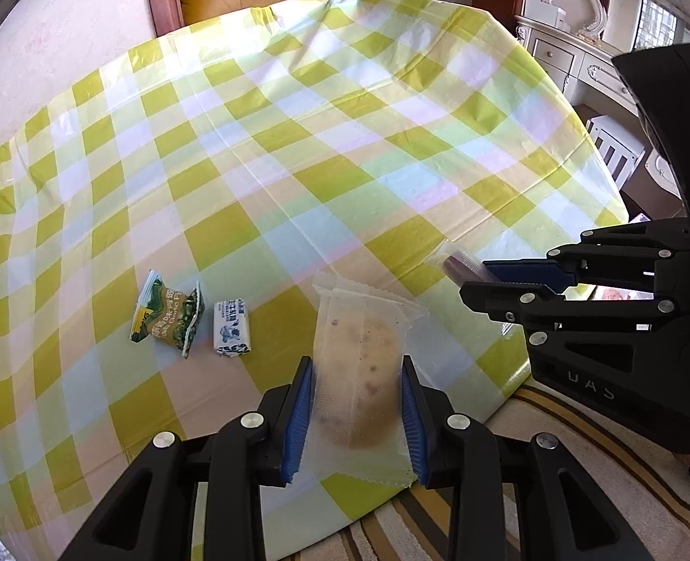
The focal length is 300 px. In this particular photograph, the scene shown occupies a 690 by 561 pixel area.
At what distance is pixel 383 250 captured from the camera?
212 mm

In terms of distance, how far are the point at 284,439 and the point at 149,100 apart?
0.509 m

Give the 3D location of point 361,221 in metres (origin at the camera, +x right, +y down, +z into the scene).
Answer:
(0.012, -0.046, 0.228)

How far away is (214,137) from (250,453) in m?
0.373

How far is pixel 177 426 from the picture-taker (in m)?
0.146

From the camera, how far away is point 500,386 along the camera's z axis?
0.154 meters

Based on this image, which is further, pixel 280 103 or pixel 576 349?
pixel 280 103

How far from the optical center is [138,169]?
300 millimetres

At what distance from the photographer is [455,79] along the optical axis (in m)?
0.317

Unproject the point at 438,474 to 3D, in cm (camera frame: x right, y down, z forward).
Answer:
(2.2, 4.7, 5.9)

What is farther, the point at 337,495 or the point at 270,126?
the point at 270,126

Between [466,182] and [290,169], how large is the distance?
170 millimetres

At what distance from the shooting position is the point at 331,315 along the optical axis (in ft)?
0.403

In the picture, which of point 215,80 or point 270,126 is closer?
point 270,126

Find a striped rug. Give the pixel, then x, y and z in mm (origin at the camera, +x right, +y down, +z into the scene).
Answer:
(425,526), at (37, 115, 101)

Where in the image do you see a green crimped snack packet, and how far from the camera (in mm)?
(166, 319), 167 mm

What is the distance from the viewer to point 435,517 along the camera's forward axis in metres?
0.103

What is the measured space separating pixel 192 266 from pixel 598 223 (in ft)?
1.301

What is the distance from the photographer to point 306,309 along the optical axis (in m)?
0.188

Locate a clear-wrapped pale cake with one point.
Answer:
(358,372)
